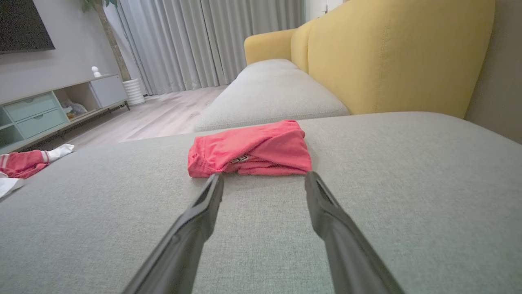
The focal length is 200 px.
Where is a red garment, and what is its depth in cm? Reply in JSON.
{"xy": [265, 148], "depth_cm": 27.0}
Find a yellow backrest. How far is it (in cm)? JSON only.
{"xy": [397, 49], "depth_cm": 50.0}
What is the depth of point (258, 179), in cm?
27.8
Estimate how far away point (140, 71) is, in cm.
357.1
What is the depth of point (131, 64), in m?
3.417
